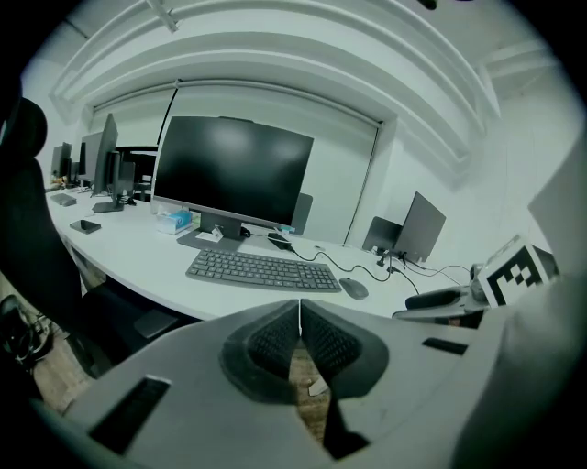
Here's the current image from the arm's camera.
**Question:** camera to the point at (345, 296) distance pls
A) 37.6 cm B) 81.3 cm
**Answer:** A)

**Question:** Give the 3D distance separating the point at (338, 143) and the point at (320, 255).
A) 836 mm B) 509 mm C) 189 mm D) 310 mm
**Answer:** A)

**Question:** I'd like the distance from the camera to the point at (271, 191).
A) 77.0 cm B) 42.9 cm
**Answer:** B)

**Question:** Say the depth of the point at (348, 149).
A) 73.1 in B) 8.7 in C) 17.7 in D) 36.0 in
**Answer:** D)

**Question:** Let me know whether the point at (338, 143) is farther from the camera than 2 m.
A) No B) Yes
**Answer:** A)

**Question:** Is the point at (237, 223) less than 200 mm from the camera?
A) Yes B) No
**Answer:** B)

